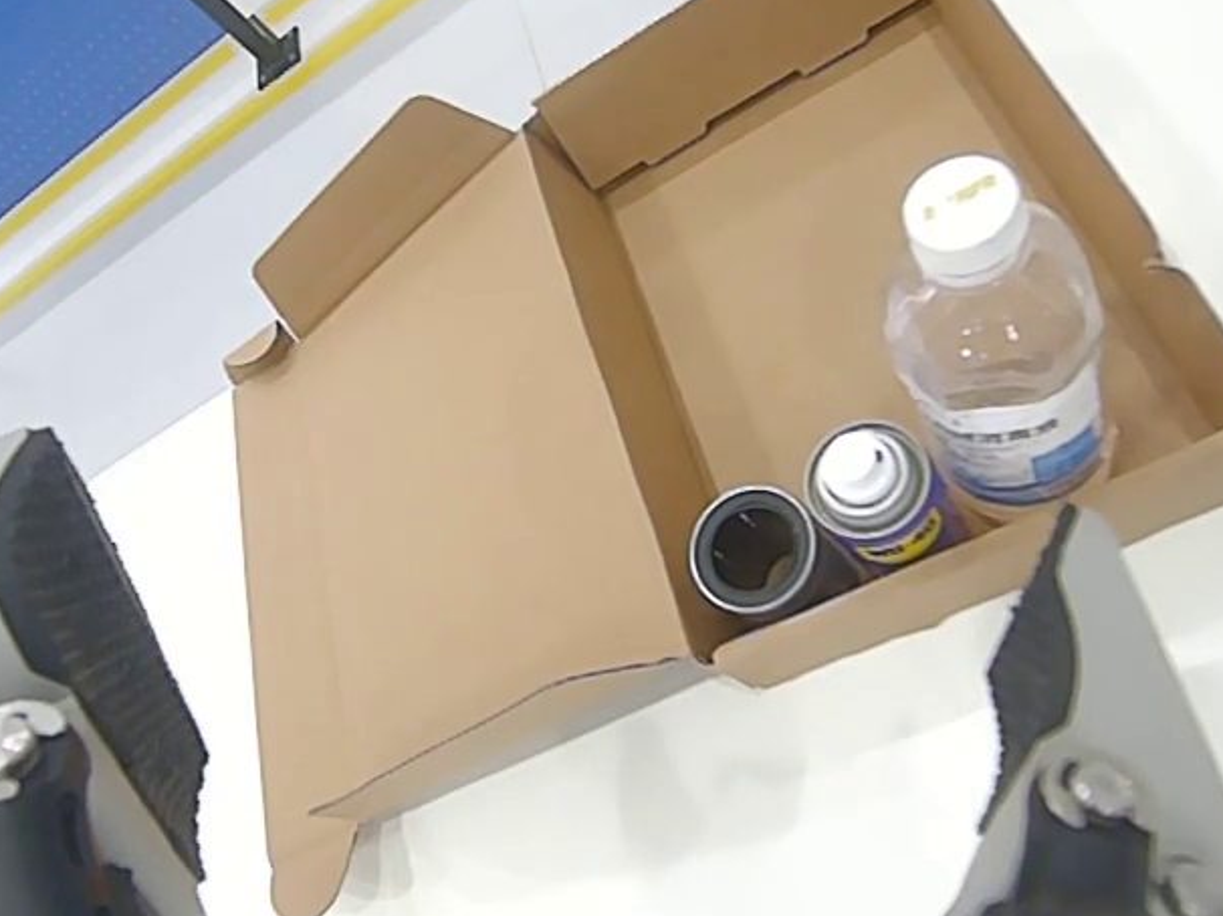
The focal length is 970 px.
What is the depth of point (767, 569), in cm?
37.7
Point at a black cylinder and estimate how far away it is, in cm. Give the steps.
Pixel: (753, 555)
Endpoints: (730, 490), (794, 611)
Span in the image = √((794 - 730)² + (611 - 490)²) = 137 px
Real span ≈ 5.3 cm
Depth = focal length × real span / span in the image = 970 × 5.3 / 137 = 37.5 cm
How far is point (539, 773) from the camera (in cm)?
46.7
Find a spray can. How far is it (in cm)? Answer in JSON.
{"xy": [868, 483], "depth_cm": 32.3}
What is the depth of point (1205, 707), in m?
0.344
